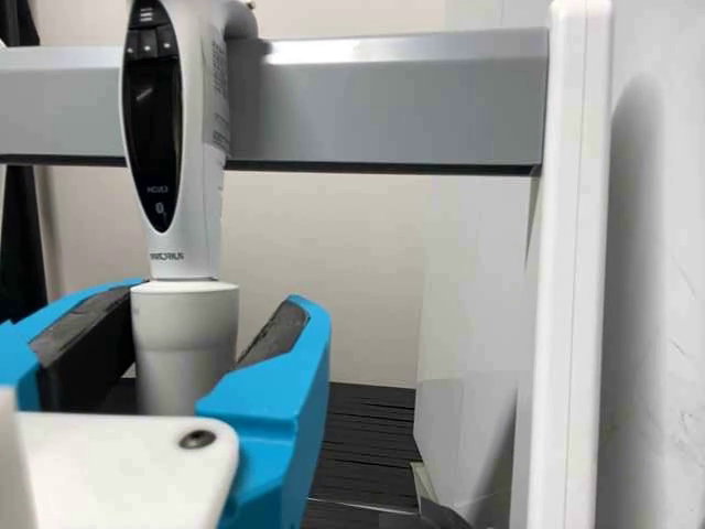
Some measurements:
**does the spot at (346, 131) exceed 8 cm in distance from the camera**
Yes.

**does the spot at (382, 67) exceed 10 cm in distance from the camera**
Yes.

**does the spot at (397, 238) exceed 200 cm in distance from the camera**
No.

